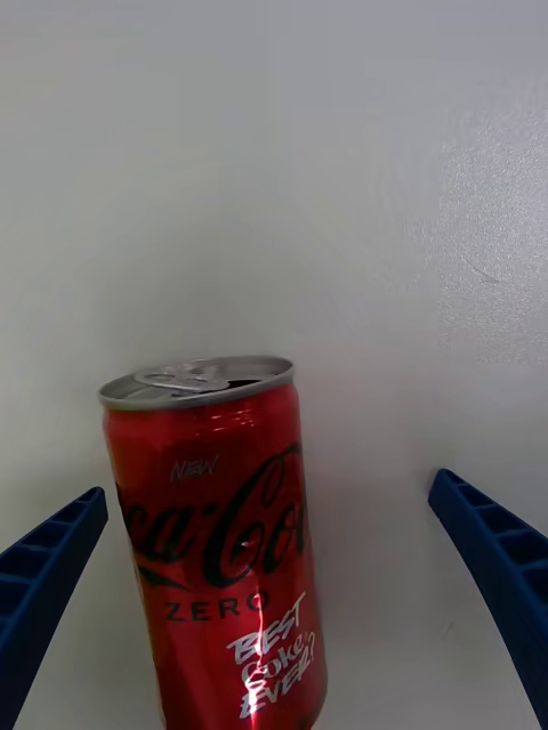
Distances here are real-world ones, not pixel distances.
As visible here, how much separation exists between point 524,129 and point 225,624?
14.6 cm

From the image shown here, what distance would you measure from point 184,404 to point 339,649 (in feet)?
0.395

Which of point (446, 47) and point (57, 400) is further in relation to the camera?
point (57, 400)

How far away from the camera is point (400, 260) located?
129 mm

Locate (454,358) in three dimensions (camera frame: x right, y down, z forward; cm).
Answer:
(5.4, -0.2, 13.1)

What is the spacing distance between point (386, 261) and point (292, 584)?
92 mm

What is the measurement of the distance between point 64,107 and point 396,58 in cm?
10.4

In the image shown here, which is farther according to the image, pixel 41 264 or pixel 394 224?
pixel 41 264

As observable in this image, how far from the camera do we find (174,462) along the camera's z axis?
99 millimetres

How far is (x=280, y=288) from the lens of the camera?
13.9 centimetres

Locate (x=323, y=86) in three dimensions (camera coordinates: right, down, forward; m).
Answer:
(0.014, -0.079, 0.124)

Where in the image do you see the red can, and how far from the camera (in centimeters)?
(217, 536), 10.2 centimeters

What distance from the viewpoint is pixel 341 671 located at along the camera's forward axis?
6.38 inches

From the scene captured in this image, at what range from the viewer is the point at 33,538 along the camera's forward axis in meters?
0.118

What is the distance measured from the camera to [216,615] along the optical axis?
106 millimetres

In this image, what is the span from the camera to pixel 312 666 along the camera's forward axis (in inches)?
4.81

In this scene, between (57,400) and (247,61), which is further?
(57,400)

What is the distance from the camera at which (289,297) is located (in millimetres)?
139
